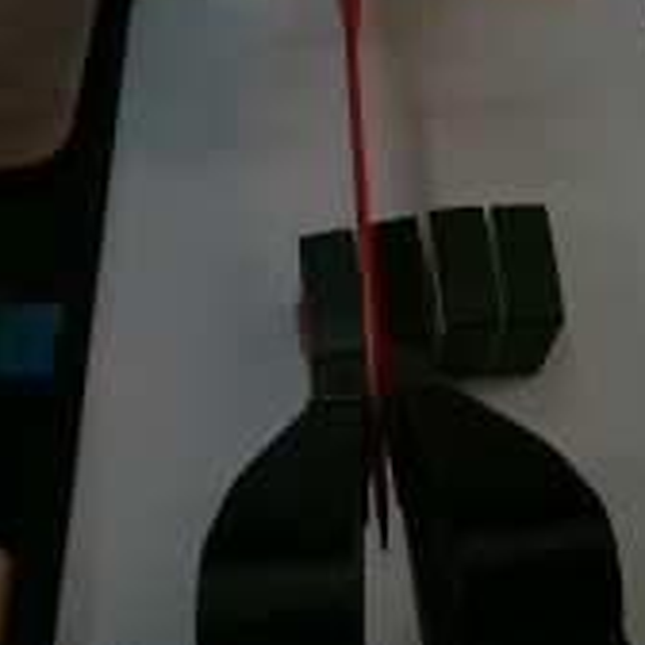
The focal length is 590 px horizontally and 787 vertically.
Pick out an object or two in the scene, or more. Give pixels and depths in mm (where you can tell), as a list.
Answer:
- roll (431,293): 195 mm
- knife (358,128)

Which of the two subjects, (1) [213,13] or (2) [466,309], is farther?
(1) [213,13]

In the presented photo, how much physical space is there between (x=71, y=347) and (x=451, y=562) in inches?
7.72

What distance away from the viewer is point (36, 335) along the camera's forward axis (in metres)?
0.239

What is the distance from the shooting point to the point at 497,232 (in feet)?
0.659

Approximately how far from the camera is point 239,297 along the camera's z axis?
240mm

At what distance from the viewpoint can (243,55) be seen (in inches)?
11.22

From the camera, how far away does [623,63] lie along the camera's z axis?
27.2 cm

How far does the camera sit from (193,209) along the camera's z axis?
0.838 feet

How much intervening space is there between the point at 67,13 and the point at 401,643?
27.2 centimetres

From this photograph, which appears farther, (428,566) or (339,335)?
(339,335)

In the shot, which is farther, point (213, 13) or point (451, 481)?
point (213, 13)

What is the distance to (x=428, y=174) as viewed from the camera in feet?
0.839

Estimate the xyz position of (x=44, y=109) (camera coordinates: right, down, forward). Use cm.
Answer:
(-12.9, -7.5, 27.9)

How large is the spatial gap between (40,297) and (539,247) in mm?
194

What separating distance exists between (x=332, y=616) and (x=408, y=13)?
0.868 ft

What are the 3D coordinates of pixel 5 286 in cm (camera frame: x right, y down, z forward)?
(-12.9, -1.1, 24.8)

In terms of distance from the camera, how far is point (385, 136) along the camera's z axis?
26.4 cm
